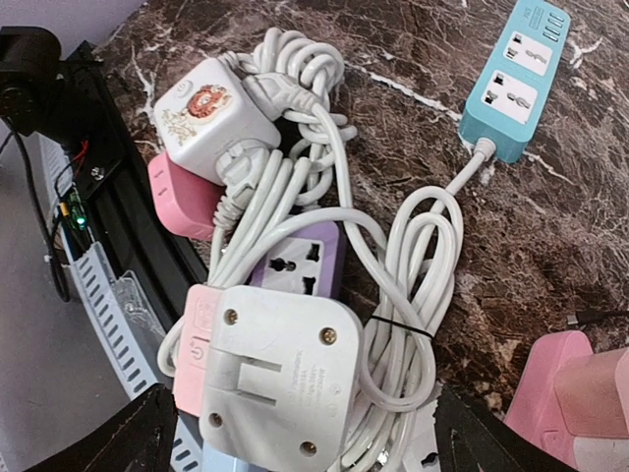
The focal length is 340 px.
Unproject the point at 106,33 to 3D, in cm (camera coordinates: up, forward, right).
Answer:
(30.5, 38.2, -29.9)

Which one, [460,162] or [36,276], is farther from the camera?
[36,276]

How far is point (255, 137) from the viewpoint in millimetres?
194

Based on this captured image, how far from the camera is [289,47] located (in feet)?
0.681

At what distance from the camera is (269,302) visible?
11.1cm

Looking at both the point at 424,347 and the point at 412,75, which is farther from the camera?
the point at 412,75

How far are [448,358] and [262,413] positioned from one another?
0.133 m

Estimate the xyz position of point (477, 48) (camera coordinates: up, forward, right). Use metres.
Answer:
(0.156, 0.225, 0.143)

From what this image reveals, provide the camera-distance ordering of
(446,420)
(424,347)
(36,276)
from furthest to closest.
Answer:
1. (36,276)
2. (424,347)
3. (446,420)

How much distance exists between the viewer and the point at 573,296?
0.171m

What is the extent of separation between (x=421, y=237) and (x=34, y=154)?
0.482 meters

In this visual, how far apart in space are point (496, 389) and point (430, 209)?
122 millimetres

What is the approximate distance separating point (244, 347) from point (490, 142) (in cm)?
19.2

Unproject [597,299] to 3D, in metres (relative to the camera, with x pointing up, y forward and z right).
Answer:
(-0.042, 0.165, 0.196)

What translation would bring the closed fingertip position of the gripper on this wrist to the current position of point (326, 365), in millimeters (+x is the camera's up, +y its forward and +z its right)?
(12, 7, 6)

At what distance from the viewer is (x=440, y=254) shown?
174mm

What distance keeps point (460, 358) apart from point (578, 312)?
8.9 centimetres

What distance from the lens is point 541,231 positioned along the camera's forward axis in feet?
0.611

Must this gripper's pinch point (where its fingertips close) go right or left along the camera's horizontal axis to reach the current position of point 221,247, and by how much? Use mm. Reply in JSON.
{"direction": "left", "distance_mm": 53}

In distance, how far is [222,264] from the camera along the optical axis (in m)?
0.199

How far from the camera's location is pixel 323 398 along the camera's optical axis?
0.099 m

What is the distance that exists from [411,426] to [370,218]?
0.369 ft

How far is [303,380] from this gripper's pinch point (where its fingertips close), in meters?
0.010

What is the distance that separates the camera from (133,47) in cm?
34.2

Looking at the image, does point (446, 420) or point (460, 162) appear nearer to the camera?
point (446, 420)

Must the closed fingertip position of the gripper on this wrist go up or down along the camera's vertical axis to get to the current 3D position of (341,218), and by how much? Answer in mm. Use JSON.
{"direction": "up", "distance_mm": 61}

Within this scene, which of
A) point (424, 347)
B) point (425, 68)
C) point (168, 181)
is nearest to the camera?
point (424, 347)
